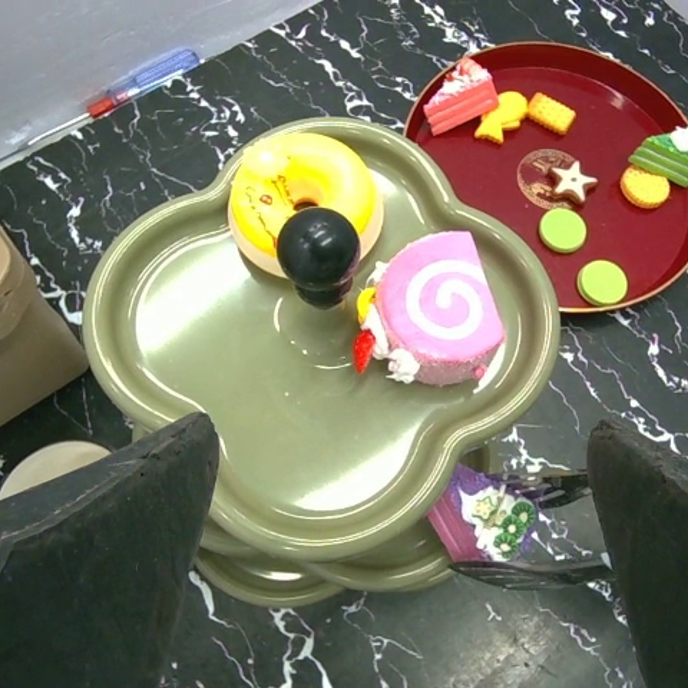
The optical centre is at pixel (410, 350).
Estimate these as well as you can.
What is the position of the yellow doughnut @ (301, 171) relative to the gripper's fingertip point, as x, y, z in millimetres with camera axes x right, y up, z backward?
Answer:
(-45, 96, -121)
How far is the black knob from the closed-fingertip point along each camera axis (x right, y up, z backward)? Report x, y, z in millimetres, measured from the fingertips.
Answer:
(-29, 56, -59)
